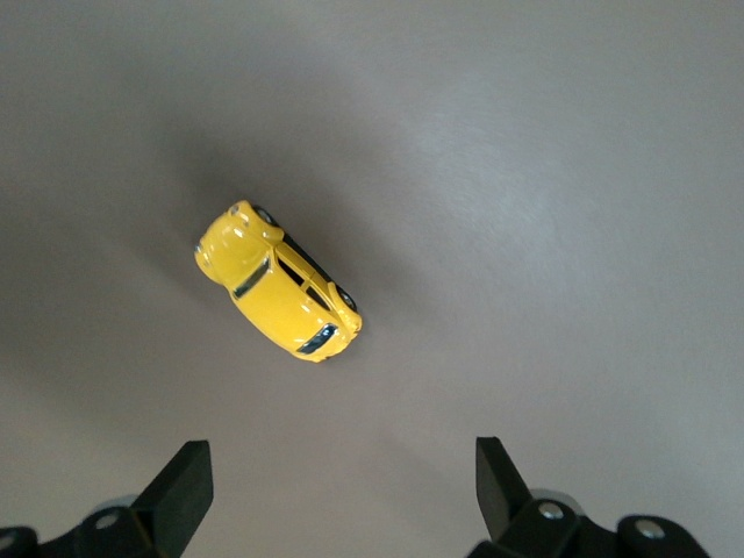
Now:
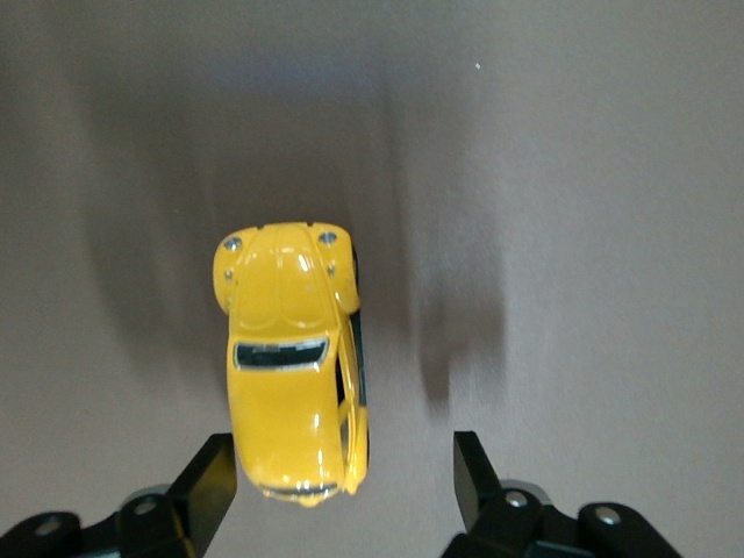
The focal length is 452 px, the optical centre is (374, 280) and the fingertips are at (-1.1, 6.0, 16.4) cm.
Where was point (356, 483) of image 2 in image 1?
[353, 329]
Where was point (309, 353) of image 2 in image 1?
[263, 268]
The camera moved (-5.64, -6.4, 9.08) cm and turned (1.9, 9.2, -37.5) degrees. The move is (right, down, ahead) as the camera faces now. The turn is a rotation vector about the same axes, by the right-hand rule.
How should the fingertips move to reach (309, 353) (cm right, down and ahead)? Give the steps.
In image 1: (263, 268)
Lens distortion: small
Without the rotation = (263, 268) rotated by (-1.9, -9.2, 37.5) degrees = (215, 190)
Shift in y = 190 - 353 = -163 px
Pixels from centre = 190 - 280 = -90 px
Depth = (focal length * move down - pixels from centre * move ahead) / shift = (452 * (-6.4) - (-90) * 9.08) / (-163) = (-2892.8 - (-817.2)) / (-163) = -2075.6 / (-163) = 12.7 cm
Right of the camera = (x - centre x) * depth / focal length = (309 - 374) * 12.7 / 452 = -1.8 cm
Down from the camera = (y - centre y) * depth / focal length = (353 - 280) * 12.7 / 452 = 2.1 cm
From the fingertips = (right, down, depth) - fingertips = (-1.8, 2.1, 12.7) - (-1.1, 6.0, 16.4) = (-0.7, -3.9, -3.7) cm
Between the fingers? no
